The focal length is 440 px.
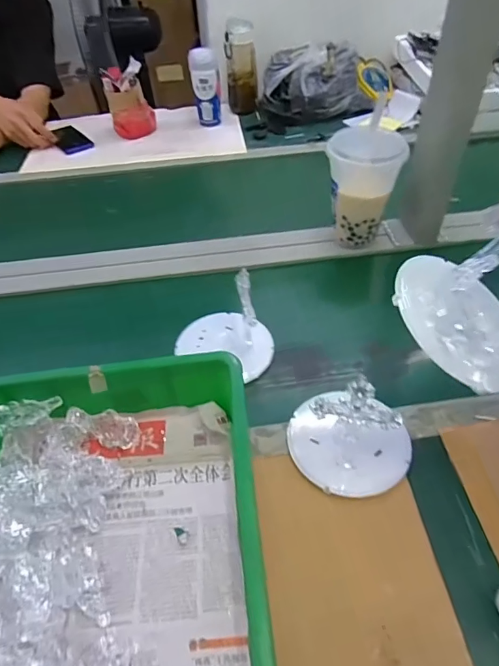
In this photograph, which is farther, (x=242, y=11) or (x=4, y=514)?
(x=242, y=11)

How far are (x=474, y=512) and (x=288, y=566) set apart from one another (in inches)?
7.60

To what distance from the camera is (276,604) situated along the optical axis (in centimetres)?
39.5

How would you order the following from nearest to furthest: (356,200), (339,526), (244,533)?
(244,533) → (339,526) → (356,200)

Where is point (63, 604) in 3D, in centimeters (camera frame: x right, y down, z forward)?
(-15.9, 23.2, 38.4)

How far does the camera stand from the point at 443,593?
392mm

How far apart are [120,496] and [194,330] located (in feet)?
0.813

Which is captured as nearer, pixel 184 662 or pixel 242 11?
pixel 184 662

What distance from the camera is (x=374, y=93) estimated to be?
1122 mm

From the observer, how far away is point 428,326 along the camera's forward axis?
347mm

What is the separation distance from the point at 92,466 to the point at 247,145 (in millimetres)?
844

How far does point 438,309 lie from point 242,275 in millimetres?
238

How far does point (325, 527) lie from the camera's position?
43.3cm

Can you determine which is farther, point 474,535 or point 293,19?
point 293,19

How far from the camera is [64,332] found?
0.914 m

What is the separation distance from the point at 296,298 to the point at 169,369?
0.526 metres

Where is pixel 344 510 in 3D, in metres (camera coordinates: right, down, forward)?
(0.094, 0.176, 0.444)

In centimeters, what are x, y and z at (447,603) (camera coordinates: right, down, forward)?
(17.1, 23.4, 38.7)

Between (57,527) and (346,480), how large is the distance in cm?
28.8

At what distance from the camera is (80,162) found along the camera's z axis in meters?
1.020

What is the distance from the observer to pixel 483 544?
1.383 ft

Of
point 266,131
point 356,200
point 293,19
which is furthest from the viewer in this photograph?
point 293,19

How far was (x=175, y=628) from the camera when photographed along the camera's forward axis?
38.0cm
